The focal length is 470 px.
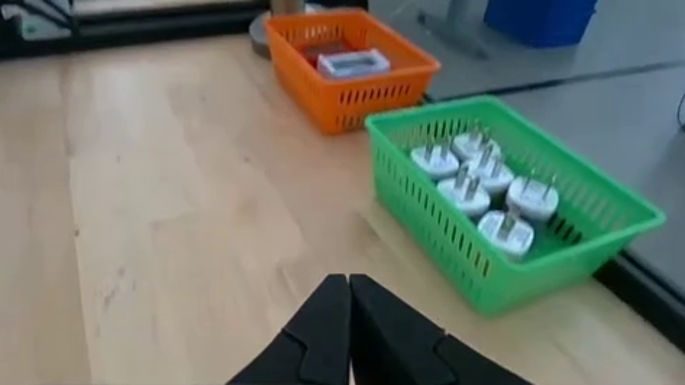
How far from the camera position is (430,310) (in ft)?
0.911

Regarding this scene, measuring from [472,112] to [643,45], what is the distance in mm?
3507

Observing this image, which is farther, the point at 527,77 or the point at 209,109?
the point at 527,77

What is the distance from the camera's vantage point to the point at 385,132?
0.339 m

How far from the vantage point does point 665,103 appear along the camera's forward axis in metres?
2.579

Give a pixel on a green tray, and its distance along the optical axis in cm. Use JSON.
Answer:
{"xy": [494, 203], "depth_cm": 32.6}

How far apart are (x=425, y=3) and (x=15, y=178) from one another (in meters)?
3.584

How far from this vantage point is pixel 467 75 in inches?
104.28

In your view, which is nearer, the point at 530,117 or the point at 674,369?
the point at 674,369

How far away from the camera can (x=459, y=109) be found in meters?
0.360

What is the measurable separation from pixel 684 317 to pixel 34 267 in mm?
377

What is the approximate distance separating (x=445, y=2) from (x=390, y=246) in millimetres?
3650

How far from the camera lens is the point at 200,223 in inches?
12.33

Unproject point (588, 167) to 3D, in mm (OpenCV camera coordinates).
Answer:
(153, -15, 308)

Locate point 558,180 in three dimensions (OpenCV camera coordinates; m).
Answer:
(0.143, -0.008, 0.327)

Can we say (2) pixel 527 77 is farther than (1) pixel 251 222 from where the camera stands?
Yes

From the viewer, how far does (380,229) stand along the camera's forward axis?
0.328 m

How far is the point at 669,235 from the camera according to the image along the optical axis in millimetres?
1736
